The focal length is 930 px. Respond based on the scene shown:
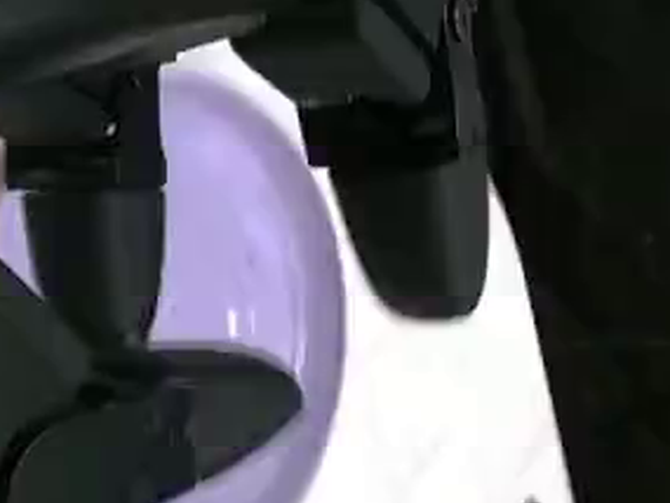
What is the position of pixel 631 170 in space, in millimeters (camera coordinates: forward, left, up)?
(835, -268, 74)

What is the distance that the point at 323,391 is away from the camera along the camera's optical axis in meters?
0.41

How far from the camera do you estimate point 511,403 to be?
0.63m

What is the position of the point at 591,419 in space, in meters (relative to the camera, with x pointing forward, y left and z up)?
(0.910, -0.250, -0.165)

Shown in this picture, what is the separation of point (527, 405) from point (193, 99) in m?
0.38

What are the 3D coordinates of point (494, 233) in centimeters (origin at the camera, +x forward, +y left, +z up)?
(61.6, -10.6, 1.2)

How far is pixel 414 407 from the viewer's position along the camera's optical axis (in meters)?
0.52

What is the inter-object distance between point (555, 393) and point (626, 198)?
210mm

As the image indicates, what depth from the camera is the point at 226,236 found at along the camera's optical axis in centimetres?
39.6

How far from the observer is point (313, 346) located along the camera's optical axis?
42.4cm

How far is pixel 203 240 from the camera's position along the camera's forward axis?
1.263 ft

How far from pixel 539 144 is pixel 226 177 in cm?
53.1

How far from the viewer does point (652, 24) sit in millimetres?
800

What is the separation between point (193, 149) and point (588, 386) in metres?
0.63

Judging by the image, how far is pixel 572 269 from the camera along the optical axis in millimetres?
882

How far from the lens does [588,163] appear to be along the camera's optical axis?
85.0 centimetres
